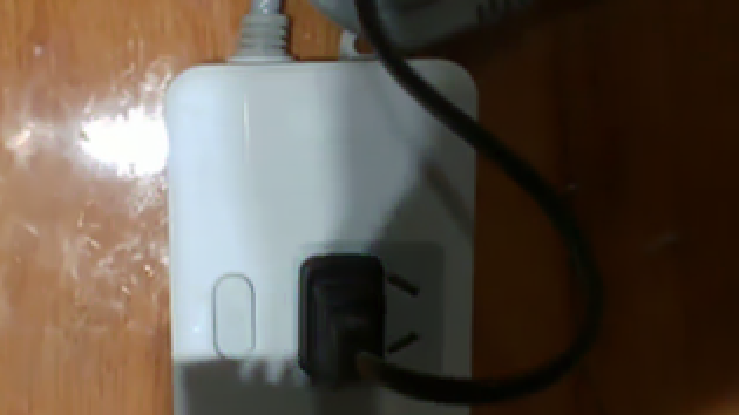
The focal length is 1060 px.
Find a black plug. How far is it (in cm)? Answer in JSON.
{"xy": [343, 305], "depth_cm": 22.7}
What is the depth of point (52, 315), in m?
0.276
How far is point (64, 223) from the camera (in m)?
0.271
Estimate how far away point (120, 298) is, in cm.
27.4
